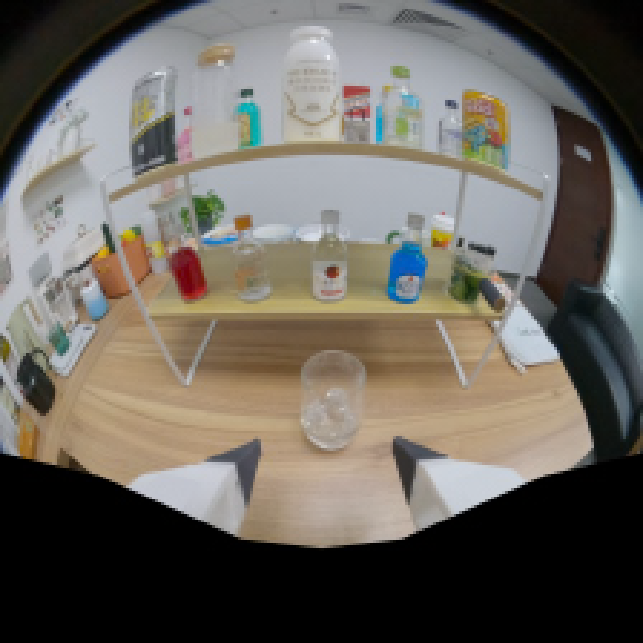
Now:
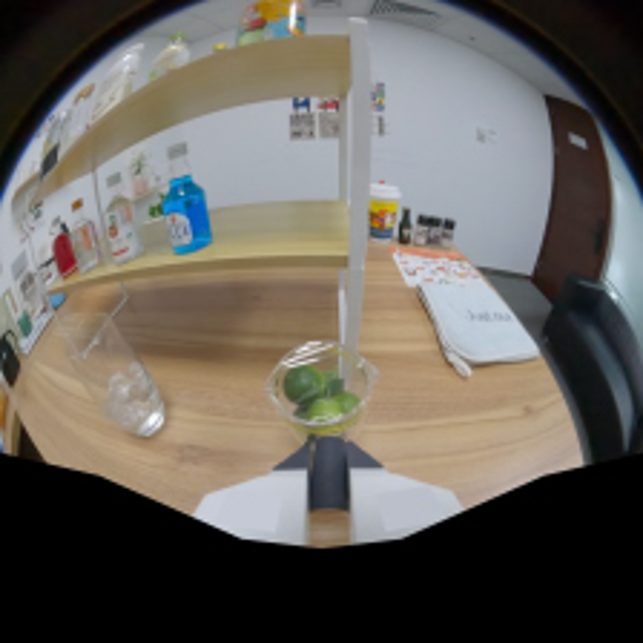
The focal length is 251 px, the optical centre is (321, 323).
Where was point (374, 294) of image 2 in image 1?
hidden
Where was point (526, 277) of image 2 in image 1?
[531, 278]
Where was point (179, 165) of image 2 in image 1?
[418, 236]
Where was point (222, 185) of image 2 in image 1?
[246, 187]
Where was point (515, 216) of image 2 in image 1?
[522, 223]
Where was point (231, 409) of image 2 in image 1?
[400, 410]
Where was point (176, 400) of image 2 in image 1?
hidden
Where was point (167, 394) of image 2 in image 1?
hidden
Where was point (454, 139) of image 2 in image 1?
hidden
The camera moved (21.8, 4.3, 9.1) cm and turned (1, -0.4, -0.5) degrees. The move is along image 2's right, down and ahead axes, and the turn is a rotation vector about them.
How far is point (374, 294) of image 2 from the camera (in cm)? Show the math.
In image 1: hidden, so can't triangulate
Estimated depth: about 42.0 cm
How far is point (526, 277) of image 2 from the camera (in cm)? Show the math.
In image 1: (531, 278)
Lens distortion: too large to triangulate
Estimated depth: about 207.0 cm
